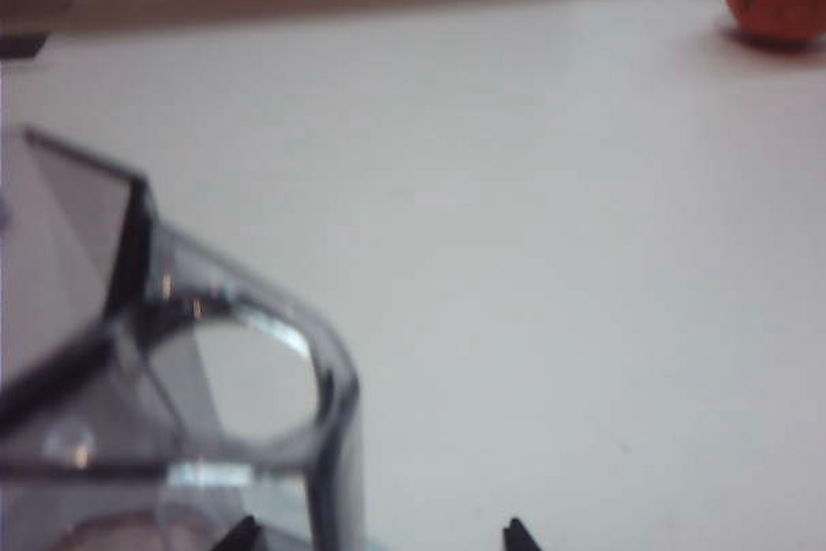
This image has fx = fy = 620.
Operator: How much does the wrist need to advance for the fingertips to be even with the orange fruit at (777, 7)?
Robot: 35.4 centimeters.
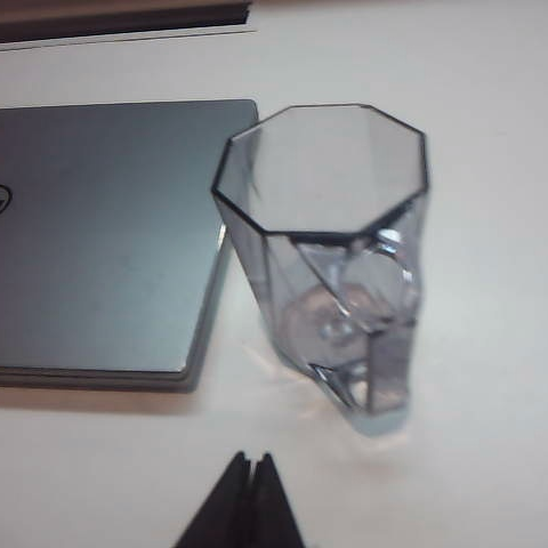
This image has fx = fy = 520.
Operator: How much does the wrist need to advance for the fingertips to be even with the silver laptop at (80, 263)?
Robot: 18.0 centimeters.
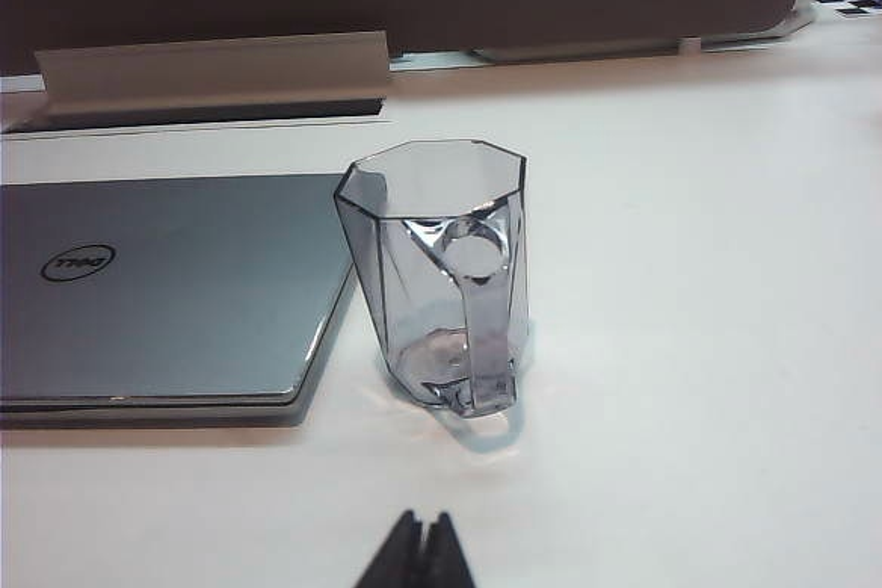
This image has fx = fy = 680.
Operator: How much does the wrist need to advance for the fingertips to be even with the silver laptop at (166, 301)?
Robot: 23.8 centimeters.
